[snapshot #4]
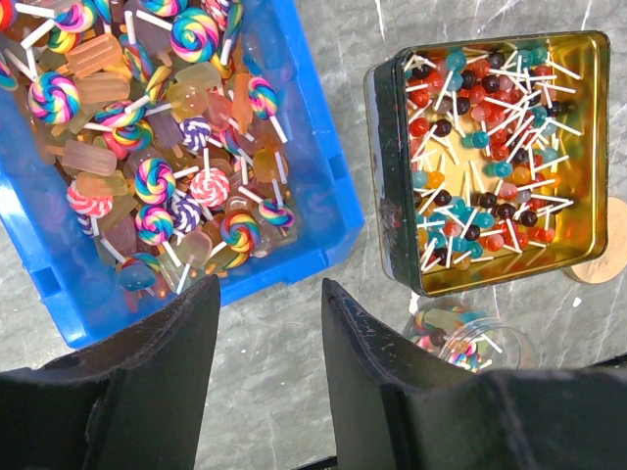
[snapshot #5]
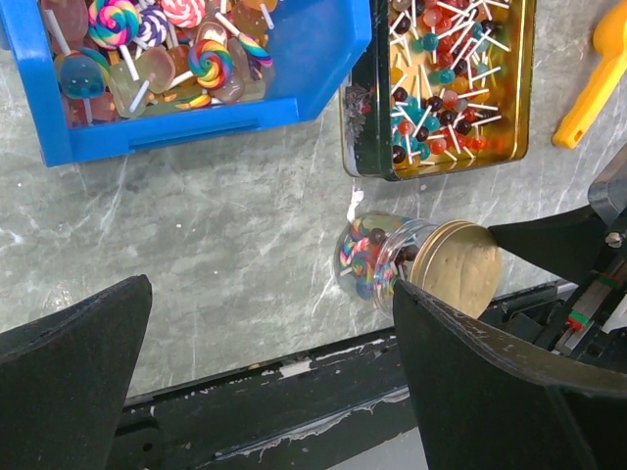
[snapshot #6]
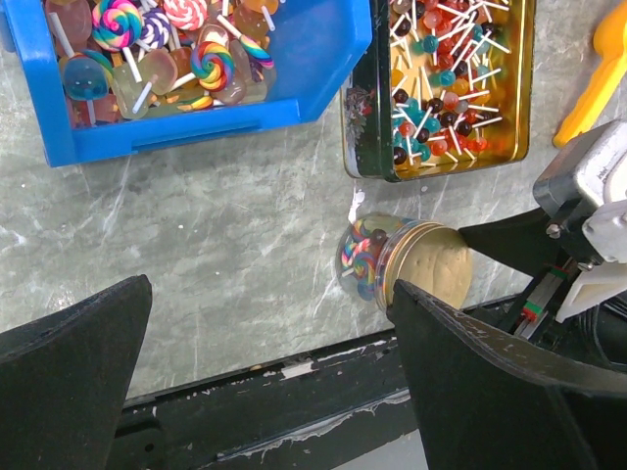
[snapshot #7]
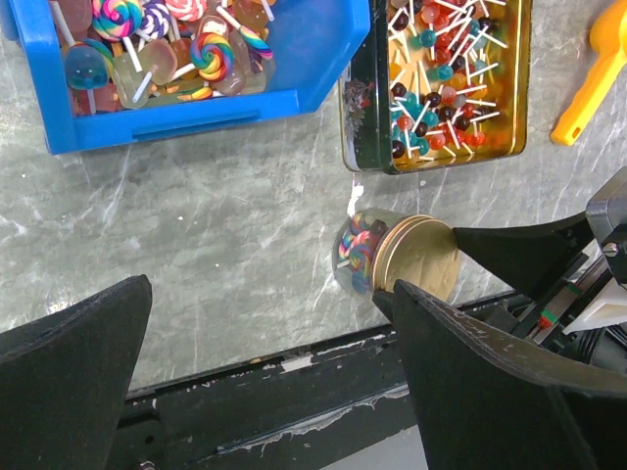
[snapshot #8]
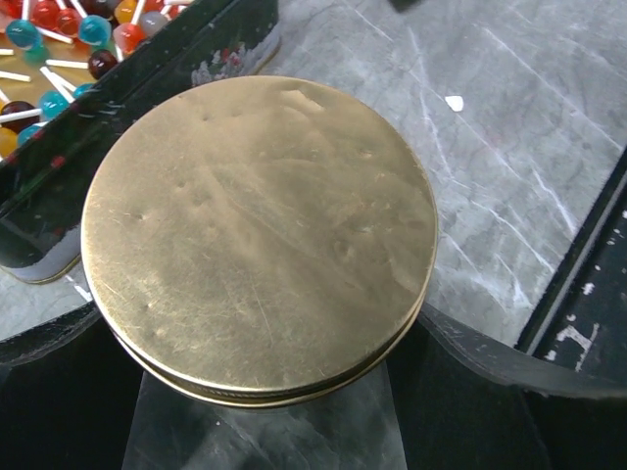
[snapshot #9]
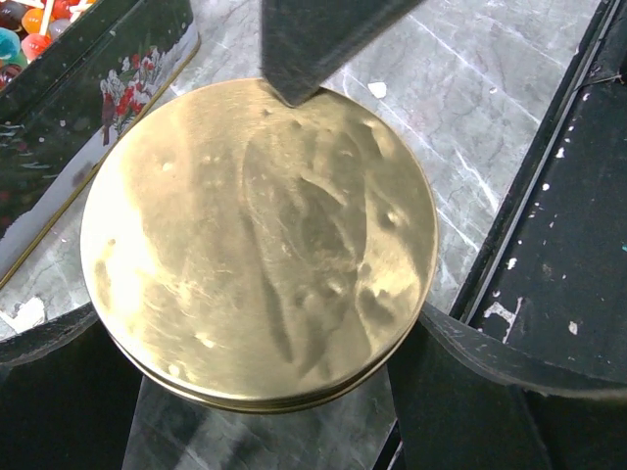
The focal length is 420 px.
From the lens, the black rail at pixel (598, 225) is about 0.176m away.
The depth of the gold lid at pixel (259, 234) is 0.094m.
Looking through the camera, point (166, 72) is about 0.193m away.
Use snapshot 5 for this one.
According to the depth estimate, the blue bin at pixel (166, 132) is 0.214m from the camera.
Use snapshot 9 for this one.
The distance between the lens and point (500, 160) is 0.188m.
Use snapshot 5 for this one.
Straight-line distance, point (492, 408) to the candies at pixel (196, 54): 0.225m.
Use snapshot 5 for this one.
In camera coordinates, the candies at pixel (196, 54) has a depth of 0.232m.
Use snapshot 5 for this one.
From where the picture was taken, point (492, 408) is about 0.079m away.
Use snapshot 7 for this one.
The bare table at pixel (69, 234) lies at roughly 0.248m from the camera.
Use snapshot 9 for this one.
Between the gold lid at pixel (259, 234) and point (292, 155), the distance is 0.022m.
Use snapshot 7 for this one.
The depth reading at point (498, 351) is 0.087m.
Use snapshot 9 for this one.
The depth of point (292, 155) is 0.103m.
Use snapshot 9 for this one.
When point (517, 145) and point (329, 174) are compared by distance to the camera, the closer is point (329, 174).
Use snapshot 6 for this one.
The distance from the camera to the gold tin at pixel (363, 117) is 0.320m.
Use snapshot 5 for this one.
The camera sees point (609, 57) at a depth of 0.497m.
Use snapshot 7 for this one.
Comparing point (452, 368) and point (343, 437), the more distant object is point (343, 437).
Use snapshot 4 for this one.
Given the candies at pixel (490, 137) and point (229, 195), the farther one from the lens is the candies at pixel (490, 137).
